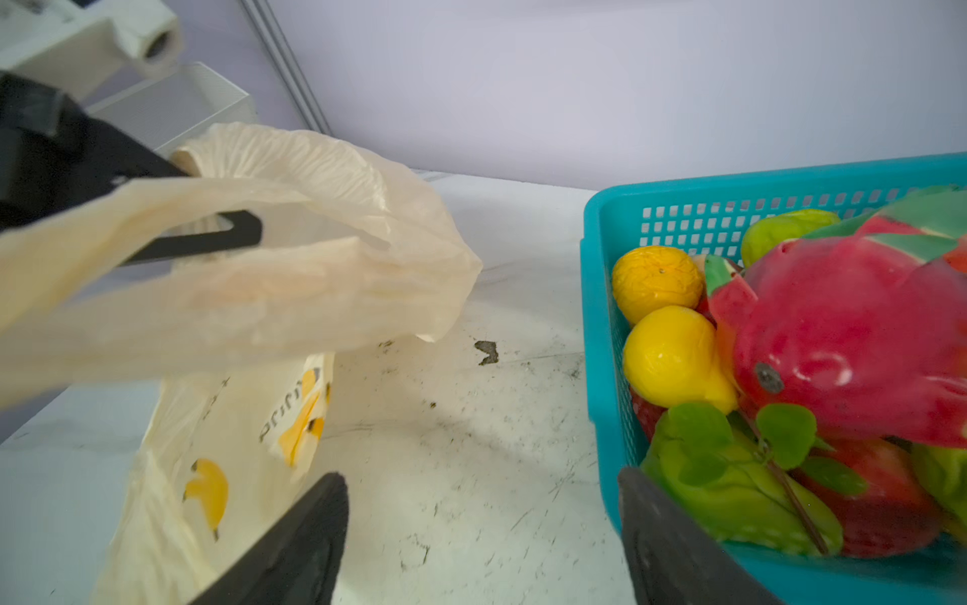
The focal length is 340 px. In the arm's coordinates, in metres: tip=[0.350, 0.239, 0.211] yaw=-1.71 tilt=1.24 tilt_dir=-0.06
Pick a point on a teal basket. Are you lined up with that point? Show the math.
Teal basket: at (696, 215)
Going straight down, the gripper lands at: (538, 577)
Error right in the image ≈ 0.174 m
Error up in the image ≈ 0.216 m
Image right, in the arm's axes = (cos(yaw), sin(yaw)) = (cos(-1.71), sin(-1.71)) = (-0.139, -0.990)
Image up, in the arm's axes = (-sin(yaw), cos(yaw)) = (0.990, -0.139)
Move = error right * image right + error up * image up = 0.174 * (-0.139, -0.990) + 0.216 * (0.990, -0.139) = (0.190, -0.202) m
Target = tip + move = (0.350, 0.239) + (0.190, -0.202) = (0.540, 0.037) m
Distance to move = sqrt(0.190^2 + (-0.202)^2) = 0.277 m
Lined up (within 0.02 m)? 0.277 >= 0.02, so no
